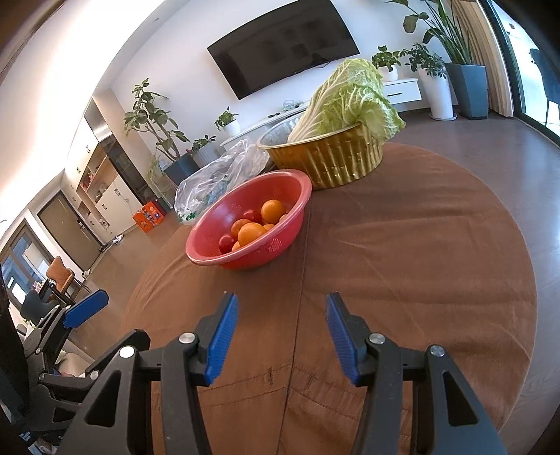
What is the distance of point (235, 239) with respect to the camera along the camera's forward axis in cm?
30.7

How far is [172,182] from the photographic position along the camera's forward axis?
2431mm

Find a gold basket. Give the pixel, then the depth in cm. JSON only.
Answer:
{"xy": [333, 165], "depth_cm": 30.3}

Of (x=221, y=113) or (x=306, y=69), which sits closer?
(x=306, y=69)

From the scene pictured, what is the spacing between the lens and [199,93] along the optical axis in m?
1.866

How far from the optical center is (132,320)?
32.7 centimetres

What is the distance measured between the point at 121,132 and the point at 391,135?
3.304 meters

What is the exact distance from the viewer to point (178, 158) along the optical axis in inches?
91.16

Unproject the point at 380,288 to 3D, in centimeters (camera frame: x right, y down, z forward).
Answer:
(9.1, 4.1, 17.7)

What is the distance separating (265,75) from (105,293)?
2.281 metres

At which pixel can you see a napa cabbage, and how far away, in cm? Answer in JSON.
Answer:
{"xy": [350, 98], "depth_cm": 21.4}

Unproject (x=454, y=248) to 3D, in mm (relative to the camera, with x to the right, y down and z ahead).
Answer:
(171, 5, 160)

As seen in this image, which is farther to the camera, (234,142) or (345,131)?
(234,142)

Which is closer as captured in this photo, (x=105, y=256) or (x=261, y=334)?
(x=261, y=334)

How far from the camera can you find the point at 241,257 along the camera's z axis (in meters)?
0.230

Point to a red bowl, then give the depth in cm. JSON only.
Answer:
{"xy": [210, 224], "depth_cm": 33.8}

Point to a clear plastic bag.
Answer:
(217, 175)

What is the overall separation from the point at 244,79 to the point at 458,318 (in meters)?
2.404

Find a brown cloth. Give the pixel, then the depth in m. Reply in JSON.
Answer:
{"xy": [403, 263], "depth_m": 0.182}

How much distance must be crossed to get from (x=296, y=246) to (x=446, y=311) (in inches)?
7.49

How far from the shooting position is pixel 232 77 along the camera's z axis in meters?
1.691

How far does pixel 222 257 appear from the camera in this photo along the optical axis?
218 mm
